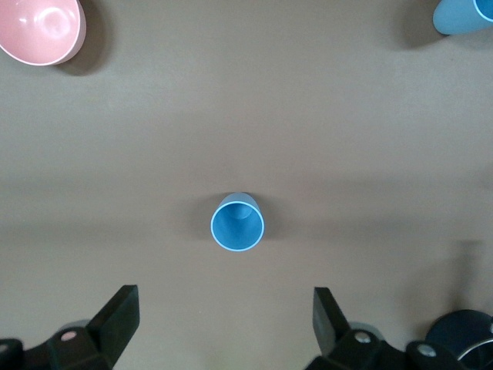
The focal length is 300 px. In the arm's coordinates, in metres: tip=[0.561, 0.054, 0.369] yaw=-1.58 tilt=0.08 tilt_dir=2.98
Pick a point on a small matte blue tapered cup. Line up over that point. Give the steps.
Small matte blue tapered cup: pixel (236, 223)
Where the gripper would land: (242, 179)
Gap right in the image ≈ -0.011 m
Gap up in the image ≈ -0.076 m
Image right, in the arm's axes = (cos(yaw), sin(yaw)) = (cos(-1.58), sin(-1.58)) = (-0.009, -1.000)
Image up, in the arm's axes = (-sin(yaw), cos(yaw)) = (1.000, -0.009)
Move = gap right × image right + gap up × image up = -0.011 × (-0.009, -1.000) + (-0.076) × (1.000, -0.009) = (-0.076, 0.012) m
New position = tip + move = (0.561, 0.054) + (-0.076, 0.012) = (0.485, 0.066) m
Distance to move = √((-0.076)² + 0.012²) = 0.077 m
Lined up before moving (within 0.02 m)? 0.077 ≥ 0.02, so no
